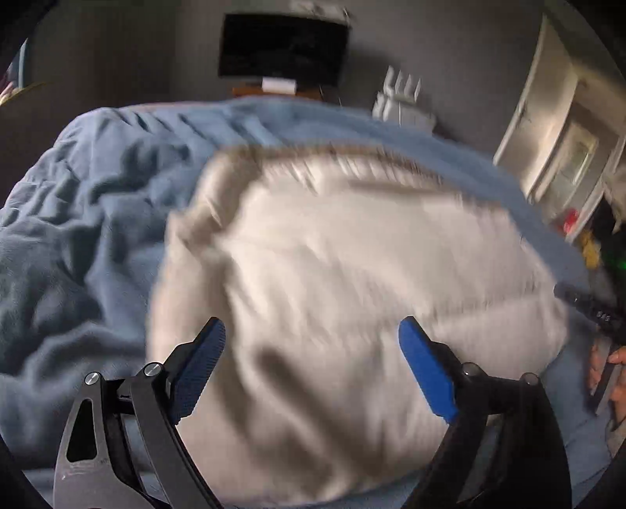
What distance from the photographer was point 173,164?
1.022 ft

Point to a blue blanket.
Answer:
(78, 219)

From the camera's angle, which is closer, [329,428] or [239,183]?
[329,428]

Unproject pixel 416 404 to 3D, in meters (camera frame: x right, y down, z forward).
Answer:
(0.062, 0.088, 0.117)

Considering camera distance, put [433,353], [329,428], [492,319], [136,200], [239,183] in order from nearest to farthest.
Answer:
[433,353] → [329,428] → [492,319] → [239,183] → [136,200]

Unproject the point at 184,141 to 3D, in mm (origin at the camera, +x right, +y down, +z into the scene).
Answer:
(-230, -209, 356)

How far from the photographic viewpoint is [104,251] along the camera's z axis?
0.20 m

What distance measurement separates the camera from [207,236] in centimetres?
16.8

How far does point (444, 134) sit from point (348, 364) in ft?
6.06

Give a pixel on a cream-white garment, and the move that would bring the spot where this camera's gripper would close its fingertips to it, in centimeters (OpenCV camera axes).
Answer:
[333, 282], offset (1.3, -2.0, 1.5)

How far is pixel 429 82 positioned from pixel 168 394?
1816mm

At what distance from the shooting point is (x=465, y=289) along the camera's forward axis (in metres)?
0.15

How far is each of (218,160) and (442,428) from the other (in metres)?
0.29

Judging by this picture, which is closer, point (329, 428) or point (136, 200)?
point (329, 428)

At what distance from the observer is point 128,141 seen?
11.87 inches

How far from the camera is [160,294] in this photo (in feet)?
0.46

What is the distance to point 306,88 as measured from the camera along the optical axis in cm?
113.3

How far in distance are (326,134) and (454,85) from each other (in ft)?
4.73

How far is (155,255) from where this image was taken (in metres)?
0.22
